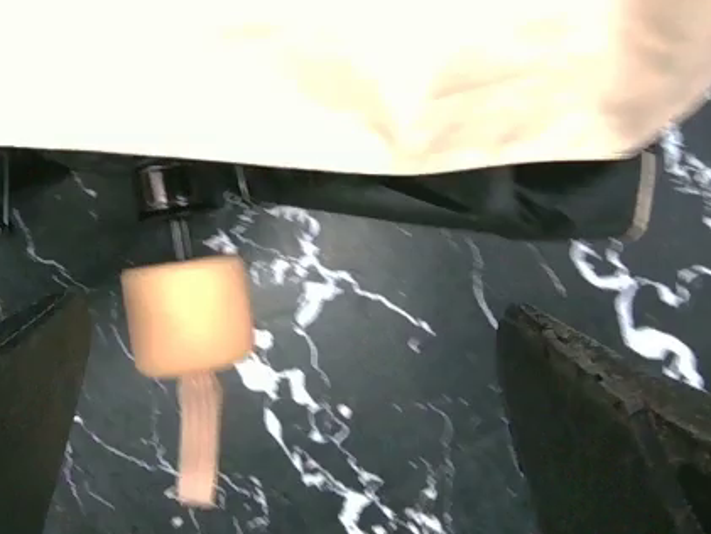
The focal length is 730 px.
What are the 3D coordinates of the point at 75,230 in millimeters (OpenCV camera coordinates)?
(-91, -12, 230)

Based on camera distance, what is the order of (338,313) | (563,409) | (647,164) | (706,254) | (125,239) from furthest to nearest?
(706,254) > (647,164) > (338,313) > (125,239) > (563,409)

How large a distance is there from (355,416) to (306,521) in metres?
0.044

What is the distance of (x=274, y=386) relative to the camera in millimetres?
263

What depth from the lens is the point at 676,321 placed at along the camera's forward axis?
1.016 feet

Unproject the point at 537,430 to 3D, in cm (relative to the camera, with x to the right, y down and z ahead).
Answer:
(3.0, 2.7, 12.8)

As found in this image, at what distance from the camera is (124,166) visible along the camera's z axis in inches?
9.10

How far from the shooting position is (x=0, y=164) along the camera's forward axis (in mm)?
219

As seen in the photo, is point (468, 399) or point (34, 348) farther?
point (468, 399)

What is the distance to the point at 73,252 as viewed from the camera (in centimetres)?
23.2

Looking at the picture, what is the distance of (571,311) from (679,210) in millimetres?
59

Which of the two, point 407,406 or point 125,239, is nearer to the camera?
point 125,239

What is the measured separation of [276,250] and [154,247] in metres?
0.041

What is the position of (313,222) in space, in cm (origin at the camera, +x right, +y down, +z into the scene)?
(-1.5, -1.6, 25.4)

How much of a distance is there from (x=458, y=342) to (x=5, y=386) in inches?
7.77

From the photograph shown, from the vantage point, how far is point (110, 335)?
0.242m

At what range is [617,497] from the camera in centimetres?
9.7

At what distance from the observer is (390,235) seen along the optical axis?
0.264 meters

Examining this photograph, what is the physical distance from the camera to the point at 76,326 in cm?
14.3

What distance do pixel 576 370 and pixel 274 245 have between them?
15.6 centimetres

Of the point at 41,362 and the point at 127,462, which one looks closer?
the point at 41,362

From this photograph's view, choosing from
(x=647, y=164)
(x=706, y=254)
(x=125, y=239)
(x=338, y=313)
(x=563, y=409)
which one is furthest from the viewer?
(x=706, y=254)

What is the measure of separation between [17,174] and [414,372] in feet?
0.513
